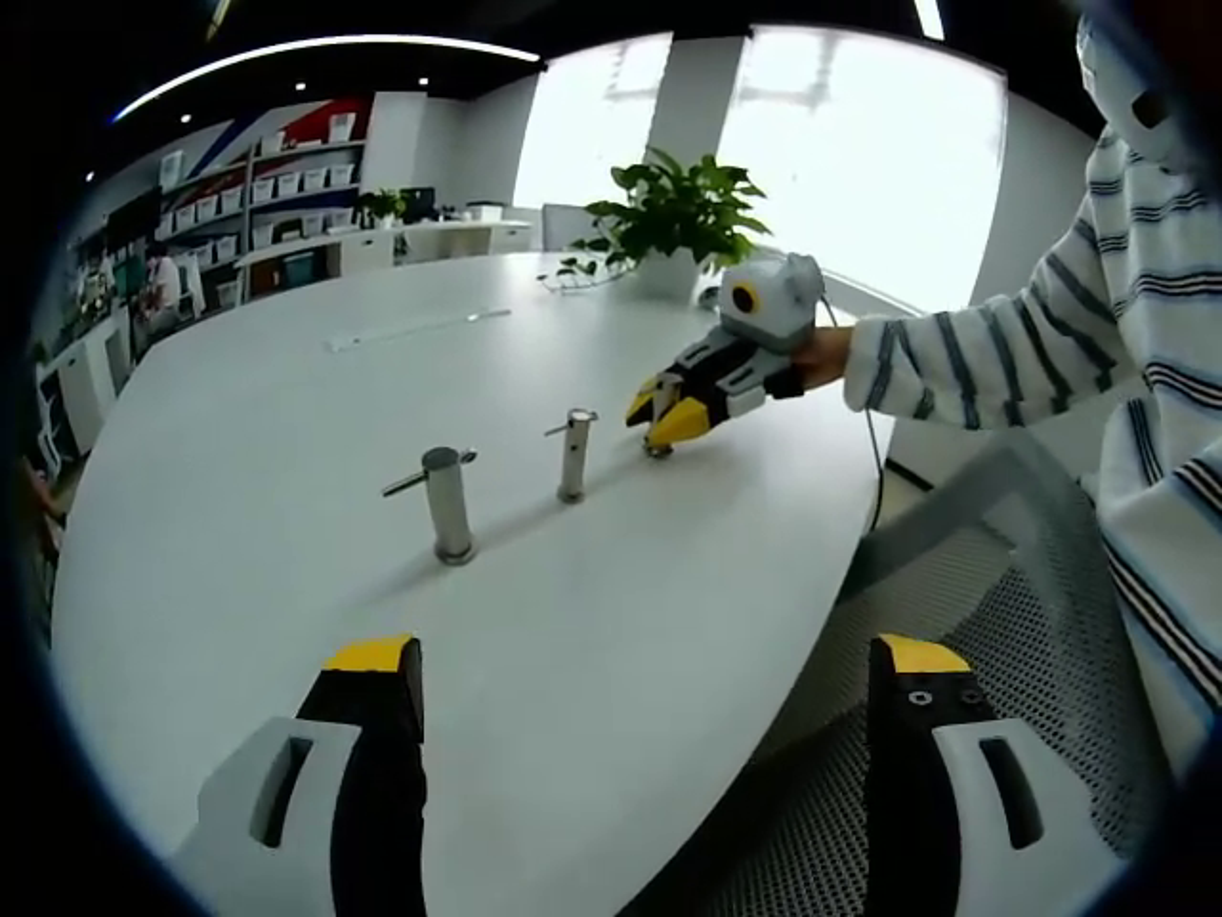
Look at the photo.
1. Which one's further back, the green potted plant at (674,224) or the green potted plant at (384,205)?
The green potted plant at (384,205)
